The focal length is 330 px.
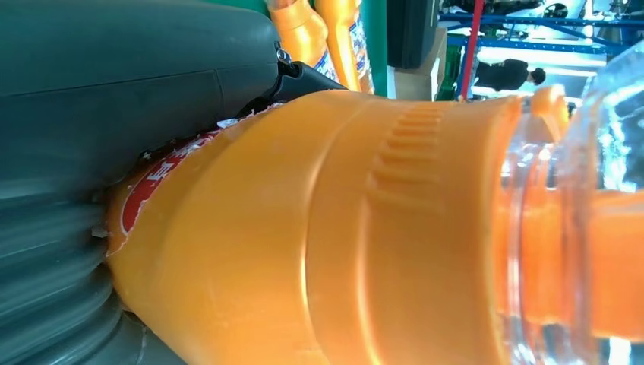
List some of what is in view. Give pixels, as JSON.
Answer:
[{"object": "bottle", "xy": [342, 228]}]

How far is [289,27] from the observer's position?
0.39 meters
